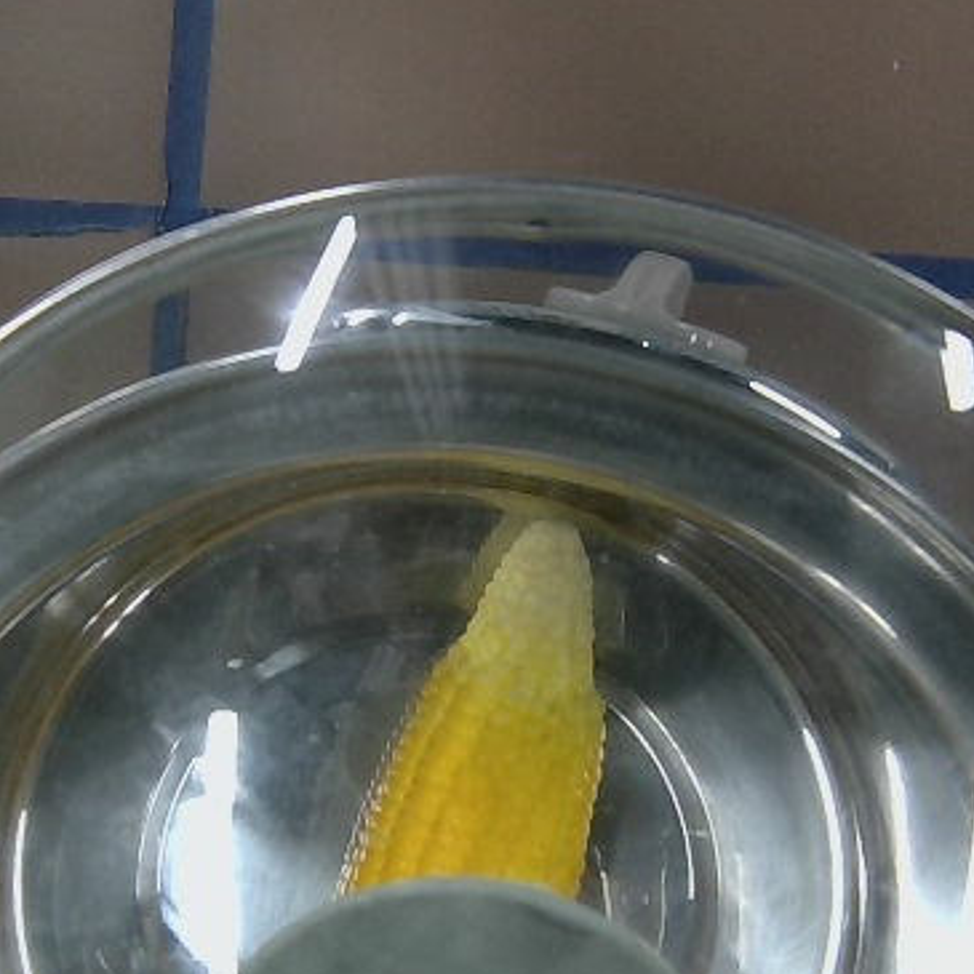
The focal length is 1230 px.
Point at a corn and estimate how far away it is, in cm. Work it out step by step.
Location: (489, 743)
Edges: (416, 701), (605, 737)
Apparent size = sqrt((605 - 416)^2 + (737 - 701)^2) = 192 px
Actual size ≈ 3.9 cm
Depth = focal length * actual size / apparent size = 1230 * 3.9 / 192 = 25.0 cm
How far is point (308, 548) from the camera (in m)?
0.271
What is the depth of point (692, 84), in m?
0.304
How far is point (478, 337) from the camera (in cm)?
18.5
